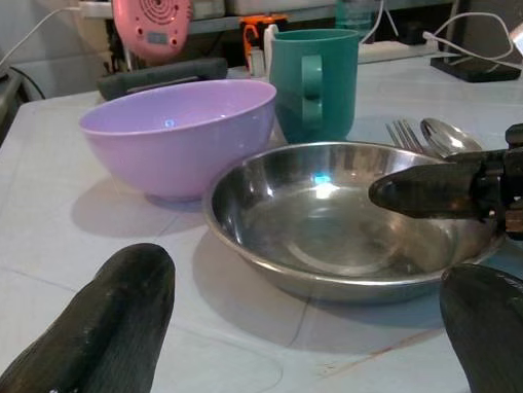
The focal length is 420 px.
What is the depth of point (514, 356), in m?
0.071
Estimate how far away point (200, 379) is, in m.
0.172
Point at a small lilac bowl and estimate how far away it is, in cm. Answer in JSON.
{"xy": [164, 139], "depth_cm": 25.0}
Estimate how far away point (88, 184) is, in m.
0.357
